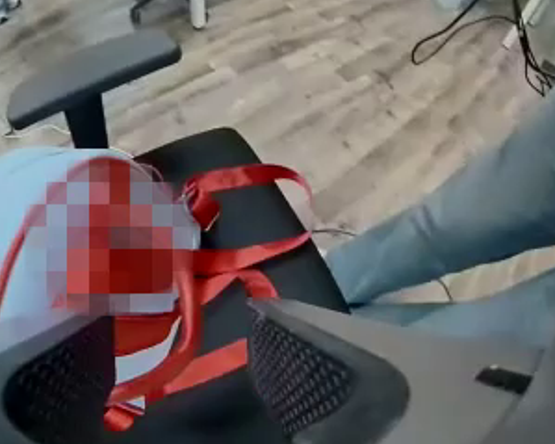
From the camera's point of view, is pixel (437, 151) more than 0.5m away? Yep
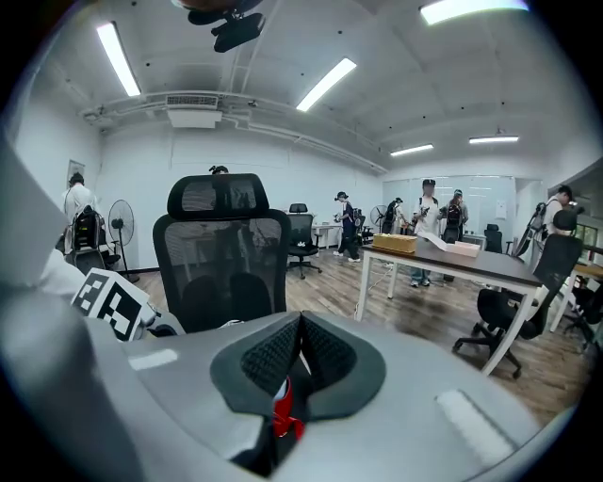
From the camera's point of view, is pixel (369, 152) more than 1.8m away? Yep
